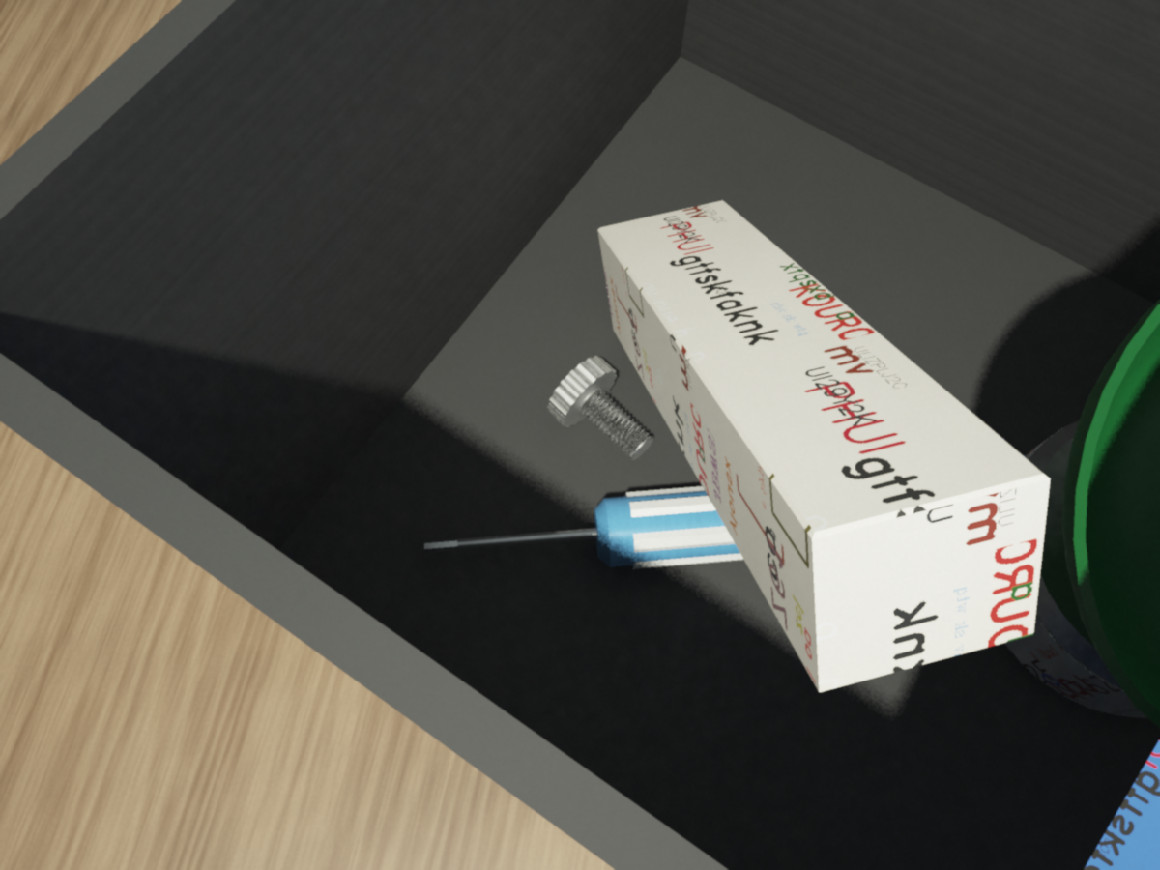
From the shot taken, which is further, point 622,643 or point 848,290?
point 848,290

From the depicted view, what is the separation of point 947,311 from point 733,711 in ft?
0.514

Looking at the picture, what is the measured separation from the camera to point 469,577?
0.294 m

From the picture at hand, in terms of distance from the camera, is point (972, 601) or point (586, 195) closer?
point (972, 601)

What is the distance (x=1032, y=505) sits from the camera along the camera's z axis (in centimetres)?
16.5

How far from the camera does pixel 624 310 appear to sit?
29.3 centimetres

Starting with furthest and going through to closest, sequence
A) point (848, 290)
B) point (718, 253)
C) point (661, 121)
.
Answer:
point (661, 121) → point (848, 290) → point (718, 253)

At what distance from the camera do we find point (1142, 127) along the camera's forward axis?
0.283 m

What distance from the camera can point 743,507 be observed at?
0.662ft

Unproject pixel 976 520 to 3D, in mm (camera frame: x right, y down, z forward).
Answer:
(68, 15, 164)

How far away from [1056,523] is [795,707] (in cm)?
9.0

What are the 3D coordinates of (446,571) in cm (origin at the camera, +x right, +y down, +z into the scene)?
(-4.1, 4.2, 29.5)

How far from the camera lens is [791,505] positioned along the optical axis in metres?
0.168

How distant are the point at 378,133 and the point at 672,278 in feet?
0.285

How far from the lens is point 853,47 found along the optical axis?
321 millimetres

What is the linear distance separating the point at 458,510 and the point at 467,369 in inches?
1.94

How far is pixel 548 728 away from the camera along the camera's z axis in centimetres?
27.8

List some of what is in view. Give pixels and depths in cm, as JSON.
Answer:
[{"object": "box", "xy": [826, 451], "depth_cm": 17.9}, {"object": "bolt", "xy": [596, 406], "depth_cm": 29.9}]
